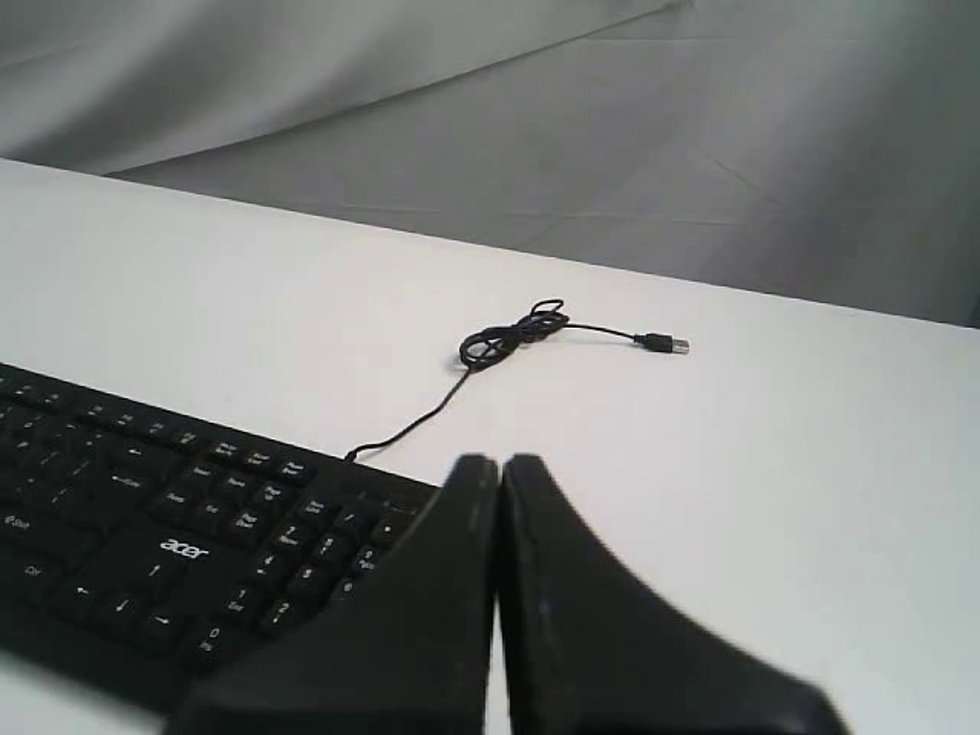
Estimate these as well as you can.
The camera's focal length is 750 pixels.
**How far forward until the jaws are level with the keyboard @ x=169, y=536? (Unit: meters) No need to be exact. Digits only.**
0.18

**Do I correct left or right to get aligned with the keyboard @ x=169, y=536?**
left

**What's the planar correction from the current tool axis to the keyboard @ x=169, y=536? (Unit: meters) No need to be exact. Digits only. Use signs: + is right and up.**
-0.14, -0.12

